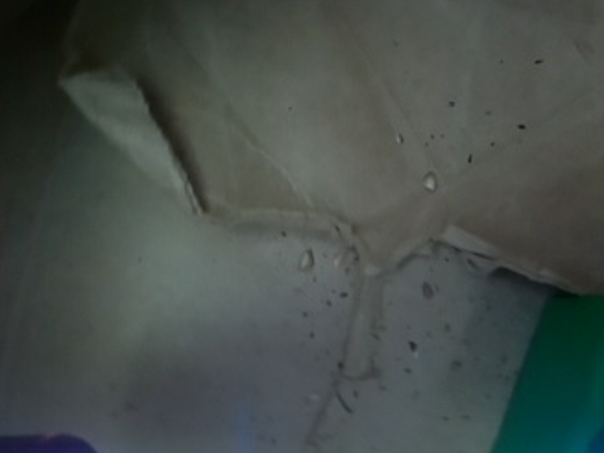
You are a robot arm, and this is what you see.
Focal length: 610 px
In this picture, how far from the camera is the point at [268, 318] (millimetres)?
120 millimetres
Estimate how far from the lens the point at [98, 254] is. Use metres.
0.124 metres
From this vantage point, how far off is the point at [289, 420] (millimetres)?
117 millimetres
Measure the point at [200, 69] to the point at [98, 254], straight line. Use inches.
1.7 inches
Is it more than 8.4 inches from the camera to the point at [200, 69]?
no
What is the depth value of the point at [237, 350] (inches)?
4.7 inches
